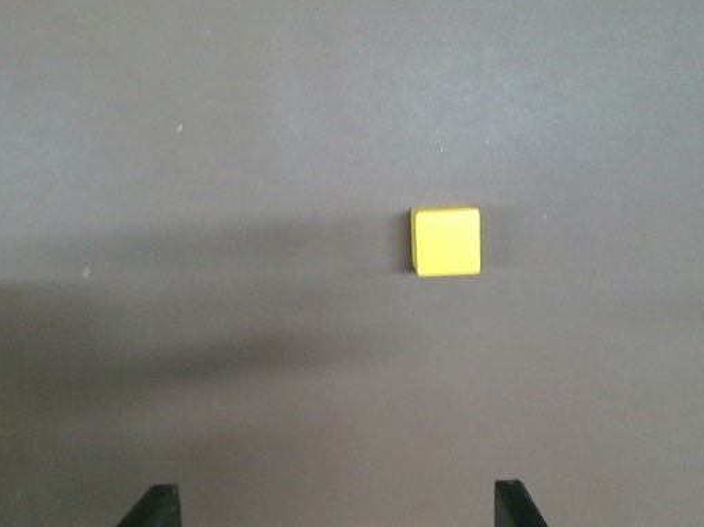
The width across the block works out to 5 cm.
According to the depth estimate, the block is 41 cm from the camera.
